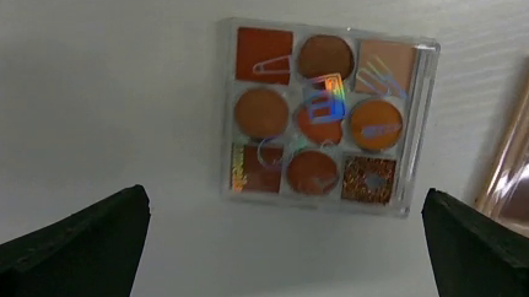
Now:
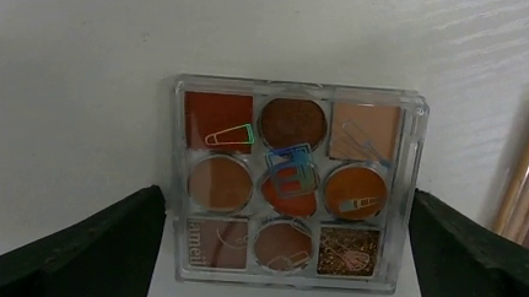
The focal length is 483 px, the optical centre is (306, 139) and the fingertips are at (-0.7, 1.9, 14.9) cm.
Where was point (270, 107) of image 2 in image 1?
[307, 43]
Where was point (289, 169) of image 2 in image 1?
[320, 101]
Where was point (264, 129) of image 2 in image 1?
[301, 63]
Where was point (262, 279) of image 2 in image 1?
[292, 202]
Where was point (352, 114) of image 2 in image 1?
[376, 52]
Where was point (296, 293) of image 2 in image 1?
[319, 215]
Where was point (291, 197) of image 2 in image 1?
[321, 126]
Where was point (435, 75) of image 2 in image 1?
[446, 24]
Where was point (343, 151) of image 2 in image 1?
[367, 85]
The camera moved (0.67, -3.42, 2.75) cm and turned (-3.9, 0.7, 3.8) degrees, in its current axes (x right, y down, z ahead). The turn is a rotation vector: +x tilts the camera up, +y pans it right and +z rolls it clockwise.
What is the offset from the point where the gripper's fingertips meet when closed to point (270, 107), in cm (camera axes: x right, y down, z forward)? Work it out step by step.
In image 1: (307, 43)
Lens distortion: small
Without the rotation = (307, 43) rotated by (3.9, -0.7, -3.8) degrees = (293, 9)
Shift in y = 9 - 107 = -98 px
Pixels from centre = 9 - 139 = -130 px
Depth = (focal length * move down - pixels from centre * move ahead) / shift = (483 * (-3.42) - (-130) * 2.75) / (-98) = (-1651.86 - (-357.5)) / (-98) = -1294.36 / (-98) = 13.2 cm
Right of the camera = (x - centre x) * depth / focal length = (270 - 306) * 13.2 / 483 = -1.0 cm
Down from the camera = (y - centre y) * depth / focal length = (107 - 139) * 13.2 / 483 = -0.9 cm
Offset = (right, down, depth) - fingertips = (-1.0, -0.9, 13.2) - (-0.7, 1.9, 14.9) = (-0.3, -2.8, -1.7) cm
Between the fingers? no
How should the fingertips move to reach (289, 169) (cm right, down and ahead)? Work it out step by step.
In image 1: (320, 101)
Lens distortion: small
Without the rotation = (320, 101) rotated by (3.9, -0.7, -3.8) degrees = (311, 67)
Shift in y = 67 - 169 = -102 px
Pixels from centre = 67 - 139 = -72 px
Depth = (focal length * move down - pixels from centre * move ahead) / shift = (483 * (-3.42) - (-72) * 2.75) / (-102) = (-1651.86 - (-198)) / (-102) = -1453.86 / (-102) = 14.3 cm
Right of the camera = (x - centre x) * depth / focal length = (289 - 306) * 14.3 / 483 = -0.5 cm
Down from the camera = (y - centre y) * depth / focal length = (169 - 139) * 14.3 / 483 = 0.9 cm
Offset = (right, down, depth) - fingertips = (-0.5, 0.9, 14.3) - (-0.7, 1.9, 14.9) = (0.2, -1.0, -0.6) cm
Between the fingers? maybe
